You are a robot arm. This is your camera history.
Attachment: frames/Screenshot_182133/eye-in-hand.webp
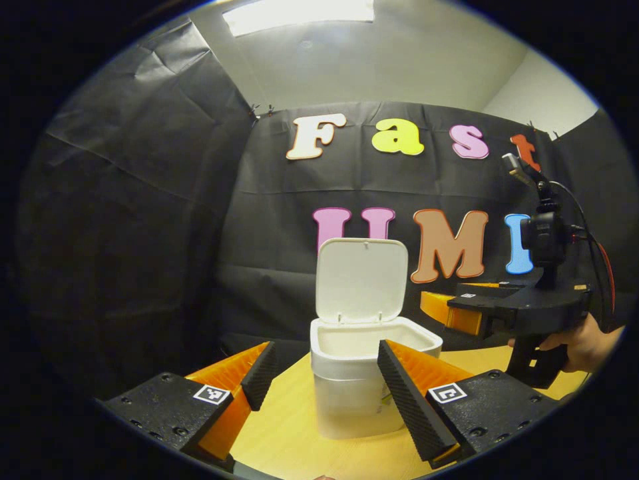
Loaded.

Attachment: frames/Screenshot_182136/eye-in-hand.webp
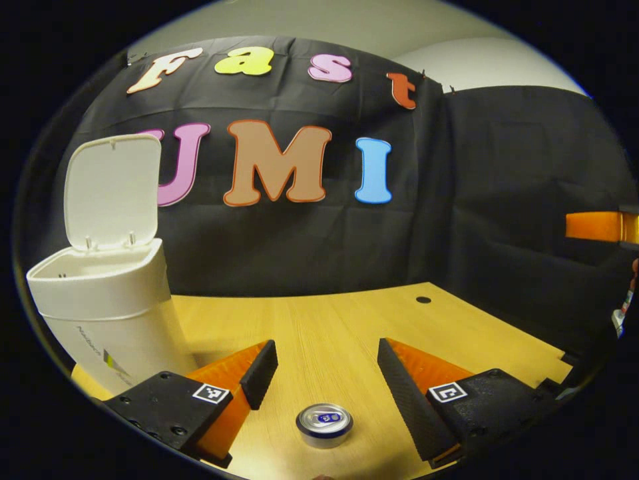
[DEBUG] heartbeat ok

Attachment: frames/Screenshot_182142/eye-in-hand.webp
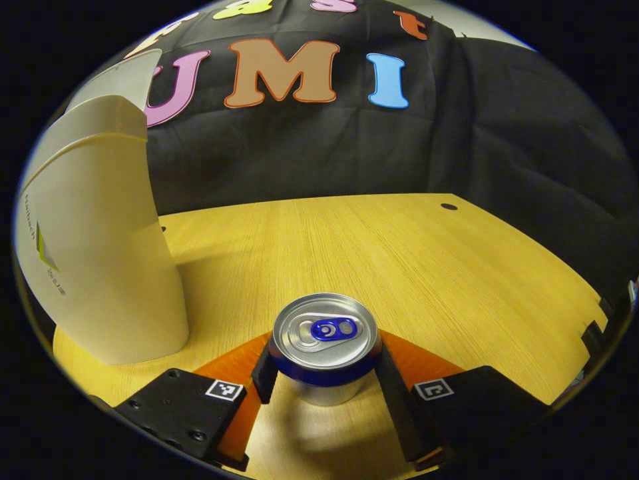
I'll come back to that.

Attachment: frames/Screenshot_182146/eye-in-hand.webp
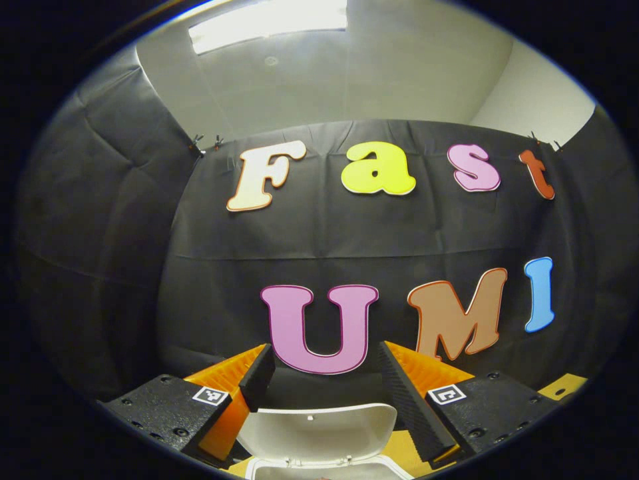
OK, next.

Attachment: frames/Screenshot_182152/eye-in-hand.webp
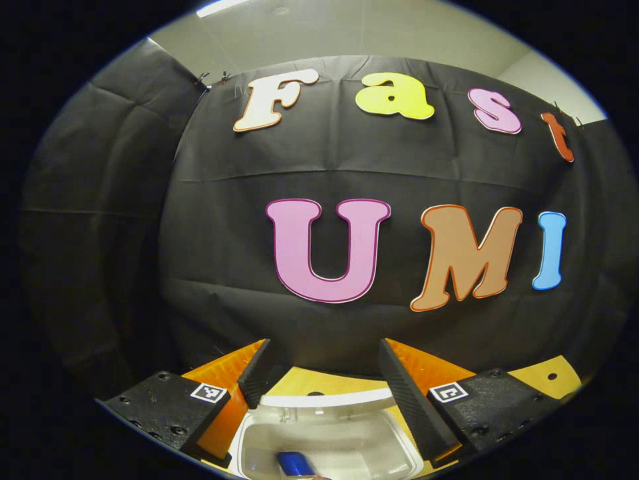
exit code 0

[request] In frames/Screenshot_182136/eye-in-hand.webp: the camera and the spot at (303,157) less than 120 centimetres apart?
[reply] yep
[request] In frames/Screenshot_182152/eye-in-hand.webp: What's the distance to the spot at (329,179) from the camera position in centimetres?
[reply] 51.1 centimetres
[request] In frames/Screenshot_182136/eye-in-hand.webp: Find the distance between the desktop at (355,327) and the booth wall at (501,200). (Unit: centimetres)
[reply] 74.1 centimetres
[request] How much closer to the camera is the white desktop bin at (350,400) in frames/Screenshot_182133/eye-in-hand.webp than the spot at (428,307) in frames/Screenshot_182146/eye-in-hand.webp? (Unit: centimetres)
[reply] 22.0 centimetres
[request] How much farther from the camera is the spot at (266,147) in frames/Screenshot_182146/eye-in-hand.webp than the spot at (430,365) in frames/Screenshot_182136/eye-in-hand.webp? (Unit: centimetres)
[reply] 64.9 centimetres
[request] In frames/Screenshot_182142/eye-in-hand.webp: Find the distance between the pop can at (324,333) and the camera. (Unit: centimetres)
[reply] 10.3 centimetres
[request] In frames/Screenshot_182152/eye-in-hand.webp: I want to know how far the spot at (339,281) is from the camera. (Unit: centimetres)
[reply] 53.1 centimetres
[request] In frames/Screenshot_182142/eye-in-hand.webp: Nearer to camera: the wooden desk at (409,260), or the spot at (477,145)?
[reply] the wooden desk at (409,260)
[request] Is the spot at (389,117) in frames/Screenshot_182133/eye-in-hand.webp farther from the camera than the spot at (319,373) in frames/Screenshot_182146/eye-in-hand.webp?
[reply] yep
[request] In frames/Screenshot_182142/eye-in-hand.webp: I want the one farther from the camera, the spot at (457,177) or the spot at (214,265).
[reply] the spot at (457,177)
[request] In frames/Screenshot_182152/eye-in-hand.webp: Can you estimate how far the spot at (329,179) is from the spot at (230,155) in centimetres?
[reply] 33.3 centimetres
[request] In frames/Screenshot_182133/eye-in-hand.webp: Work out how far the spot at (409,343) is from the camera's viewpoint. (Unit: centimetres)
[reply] 34.9 centimetres
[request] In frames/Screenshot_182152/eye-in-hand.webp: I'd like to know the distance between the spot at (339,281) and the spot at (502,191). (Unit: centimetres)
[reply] 53.6 centimetres
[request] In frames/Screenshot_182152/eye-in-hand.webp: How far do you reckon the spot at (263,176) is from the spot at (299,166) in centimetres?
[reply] 10.7 centimetres
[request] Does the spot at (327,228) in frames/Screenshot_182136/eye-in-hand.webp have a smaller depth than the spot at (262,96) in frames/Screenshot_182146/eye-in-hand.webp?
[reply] yep
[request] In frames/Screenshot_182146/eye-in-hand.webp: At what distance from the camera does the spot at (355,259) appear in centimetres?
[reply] 53.3 centimetres
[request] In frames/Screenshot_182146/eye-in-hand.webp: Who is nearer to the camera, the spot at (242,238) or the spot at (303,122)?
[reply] the spot at (242,238)
